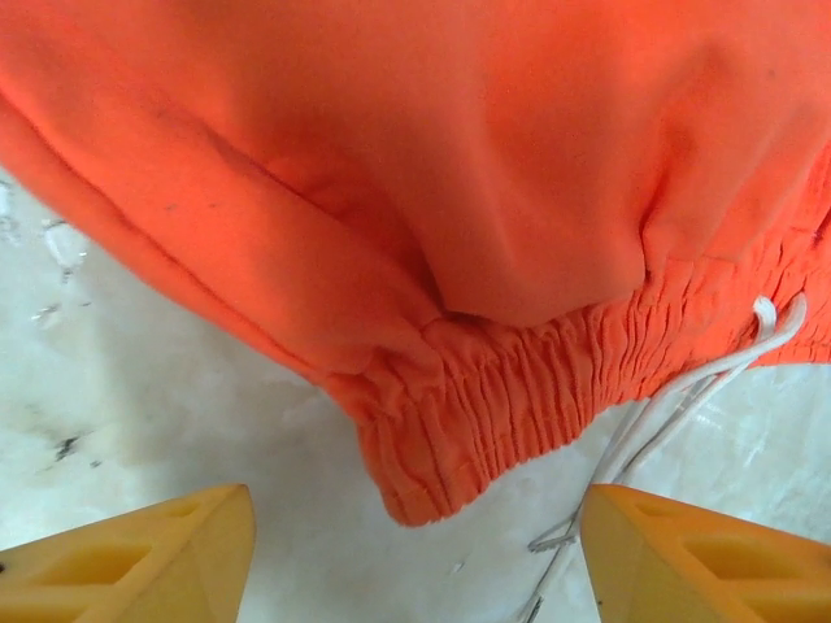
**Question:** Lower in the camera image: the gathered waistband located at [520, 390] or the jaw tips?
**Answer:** In the camera image, the jaw tips appear lower than the gathered waistband located at [520, 390].

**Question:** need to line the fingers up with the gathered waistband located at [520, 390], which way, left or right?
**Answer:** Hmm, right.

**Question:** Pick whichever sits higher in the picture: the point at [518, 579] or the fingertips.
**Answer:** The fingertips are higher in the picture.

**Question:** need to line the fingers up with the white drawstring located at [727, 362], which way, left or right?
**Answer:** Hmm, right.

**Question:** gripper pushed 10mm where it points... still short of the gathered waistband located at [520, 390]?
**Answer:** yes

